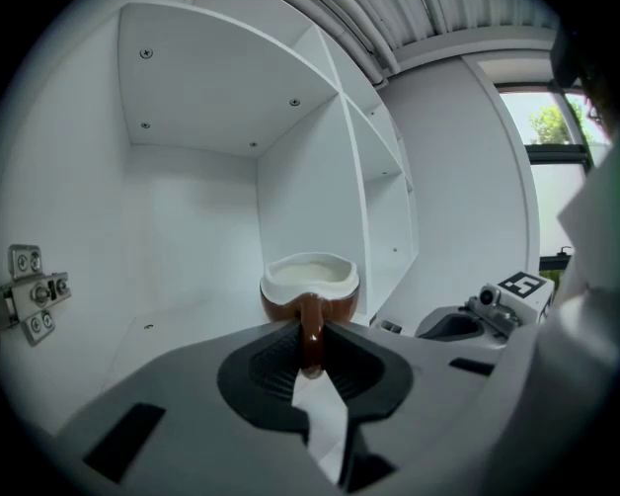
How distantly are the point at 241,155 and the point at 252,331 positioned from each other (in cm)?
34.9

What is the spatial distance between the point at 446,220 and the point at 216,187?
3.874 feet

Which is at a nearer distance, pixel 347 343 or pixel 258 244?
pixel 347 343

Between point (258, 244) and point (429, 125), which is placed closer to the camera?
point (258, 244)

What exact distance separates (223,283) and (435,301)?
40.26 inches

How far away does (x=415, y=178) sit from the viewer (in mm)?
858

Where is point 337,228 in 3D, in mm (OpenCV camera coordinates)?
(35, -25, 187)

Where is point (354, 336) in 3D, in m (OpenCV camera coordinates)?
(0.025, 0.049, 0.073)

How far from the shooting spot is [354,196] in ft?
0.541

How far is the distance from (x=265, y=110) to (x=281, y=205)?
0.160 m

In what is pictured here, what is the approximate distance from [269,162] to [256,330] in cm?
30.4

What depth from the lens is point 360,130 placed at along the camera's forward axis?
238mm

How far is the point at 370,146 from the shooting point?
0.964 feet

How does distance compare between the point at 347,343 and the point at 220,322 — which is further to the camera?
the point at 220,322

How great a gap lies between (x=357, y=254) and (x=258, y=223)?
242 millimetres

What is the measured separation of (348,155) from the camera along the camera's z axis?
0.162 meters

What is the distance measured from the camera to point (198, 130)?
0.582ft

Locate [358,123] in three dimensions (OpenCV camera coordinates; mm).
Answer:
(89, -227, 215)

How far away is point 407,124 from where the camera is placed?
2.674 ft

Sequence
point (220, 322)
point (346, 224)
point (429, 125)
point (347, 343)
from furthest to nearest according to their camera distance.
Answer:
point (429, 125)
point (220, 322)
point (346, 224)
point (347, 343)

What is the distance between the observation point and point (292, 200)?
23.8 cm

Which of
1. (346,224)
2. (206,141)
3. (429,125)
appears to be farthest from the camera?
(429,125)

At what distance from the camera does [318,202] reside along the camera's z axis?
20.2cm
